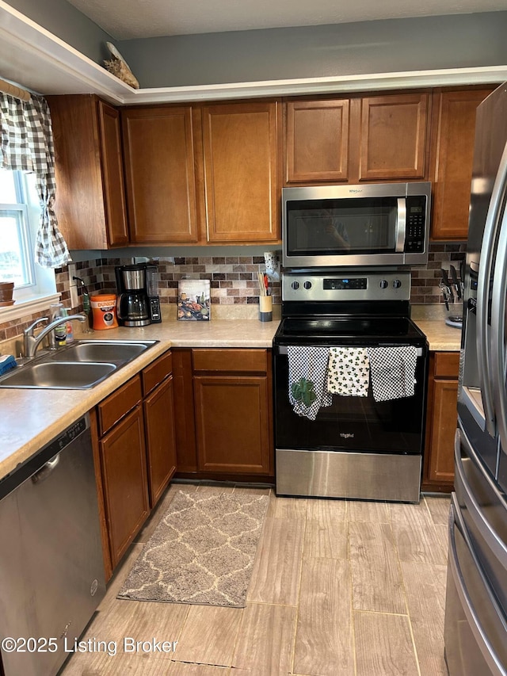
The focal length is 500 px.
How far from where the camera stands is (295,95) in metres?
2.69

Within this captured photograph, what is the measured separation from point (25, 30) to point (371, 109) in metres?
1.68

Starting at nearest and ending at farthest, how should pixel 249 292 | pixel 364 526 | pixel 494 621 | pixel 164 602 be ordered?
pixel 494 621 → pixel 164 602 → pixel 364 526 → pixel 249 292

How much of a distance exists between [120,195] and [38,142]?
0.52 meters

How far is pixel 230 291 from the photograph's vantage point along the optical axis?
3.23m

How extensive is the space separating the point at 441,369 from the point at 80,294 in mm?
2101

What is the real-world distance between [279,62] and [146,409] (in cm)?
206

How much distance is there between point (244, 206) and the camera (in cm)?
285

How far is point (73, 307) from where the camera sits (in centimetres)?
293

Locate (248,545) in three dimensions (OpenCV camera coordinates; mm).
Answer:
(-24, 981, 2361)

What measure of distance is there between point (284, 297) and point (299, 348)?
551mm

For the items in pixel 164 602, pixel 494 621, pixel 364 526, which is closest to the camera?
pixel 494 621

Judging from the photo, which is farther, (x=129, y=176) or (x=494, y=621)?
(x=129, y=176)

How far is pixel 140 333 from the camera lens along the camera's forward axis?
114 inches

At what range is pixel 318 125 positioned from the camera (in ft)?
8.83

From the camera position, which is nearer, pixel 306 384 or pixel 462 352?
pixel 462 352

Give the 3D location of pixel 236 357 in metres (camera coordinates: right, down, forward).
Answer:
(-0.09, 0.11, 2.70)

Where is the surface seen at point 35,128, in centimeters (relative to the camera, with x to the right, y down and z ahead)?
(-107, -103, 245)

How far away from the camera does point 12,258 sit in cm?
259

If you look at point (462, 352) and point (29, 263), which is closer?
point (462, 352)

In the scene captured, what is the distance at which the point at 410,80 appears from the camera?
2543mm

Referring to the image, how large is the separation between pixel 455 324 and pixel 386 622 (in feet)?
5.29

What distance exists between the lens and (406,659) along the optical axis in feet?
5.66
